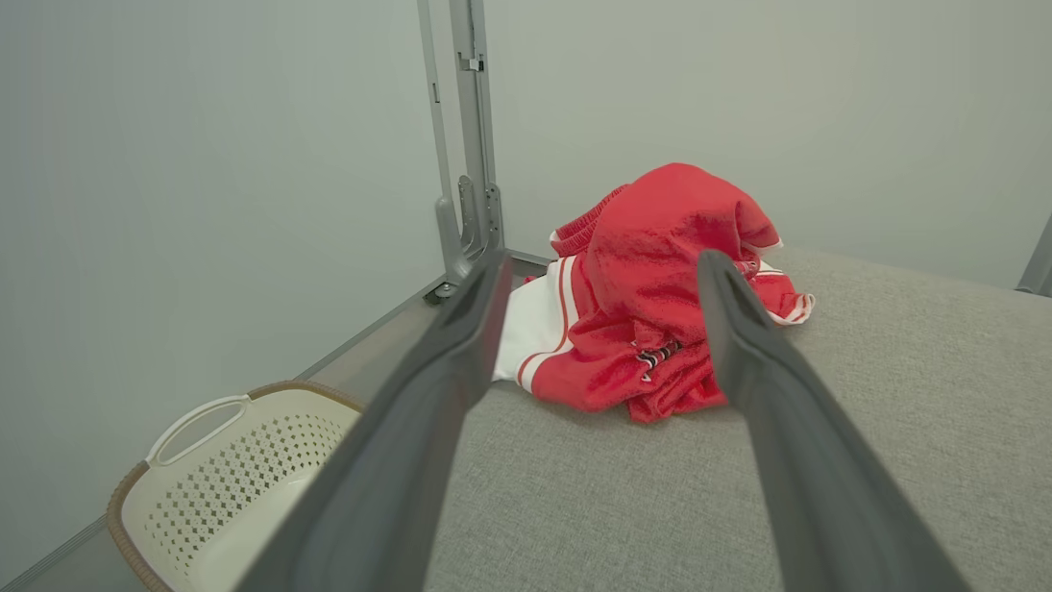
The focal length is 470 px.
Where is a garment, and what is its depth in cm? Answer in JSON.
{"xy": [604, 347], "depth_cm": 31.3}
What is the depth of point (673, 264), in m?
0.297
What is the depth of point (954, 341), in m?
0.363
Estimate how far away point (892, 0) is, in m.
0.624
